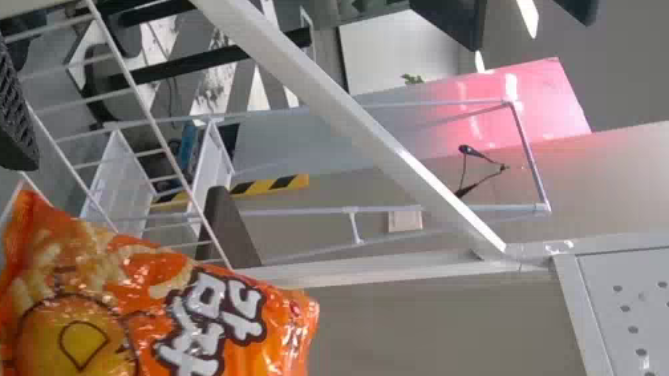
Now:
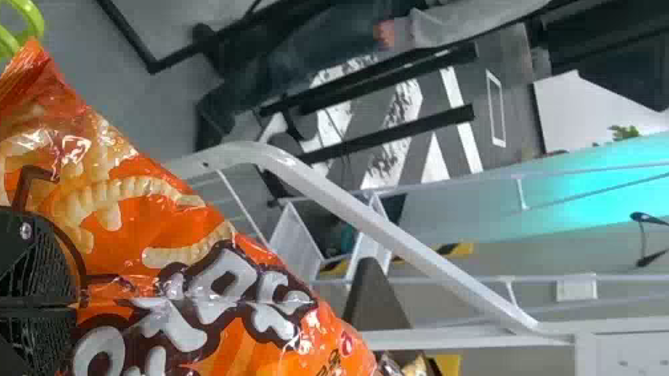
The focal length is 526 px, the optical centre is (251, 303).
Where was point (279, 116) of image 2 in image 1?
[97, 23]
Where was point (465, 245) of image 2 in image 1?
[301, 177]
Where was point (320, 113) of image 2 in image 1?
[144, 27]
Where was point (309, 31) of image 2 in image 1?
out of view
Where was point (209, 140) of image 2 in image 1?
[13, 42]
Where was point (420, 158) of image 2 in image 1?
[245, 88]
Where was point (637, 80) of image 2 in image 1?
[459, 17]
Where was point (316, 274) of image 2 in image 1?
[149, 209]
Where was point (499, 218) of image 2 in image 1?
[333, 150]
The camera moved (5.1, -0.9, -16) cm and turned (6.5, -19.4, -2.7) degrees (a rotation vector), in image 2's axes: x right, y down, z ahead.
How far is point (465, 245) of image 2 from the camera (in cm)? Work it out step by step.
Match in image 1: (301, 177)
Lens distortion: small
Corrected for the turn = (301, 177) rotated by (-6.5, 19.4, 2.7) degrees = (496, 237)
Shift in x = 496 - 465 = 31 px
Pixels from centre = 496 - 251 = 245 px
Depth = (focal length * move right - pixels from centre * move ahead) / shift = (526 * 5.1 - 245 * (-16)) / 31 = (2682.6 - (-3920)) / 31 = 6602.6 / 31 = 213.0 cm
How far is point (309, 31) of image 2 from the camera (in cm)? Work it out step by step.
Match in image 1: out of view, so can't triangulate
Depth ~ 174.2 cm
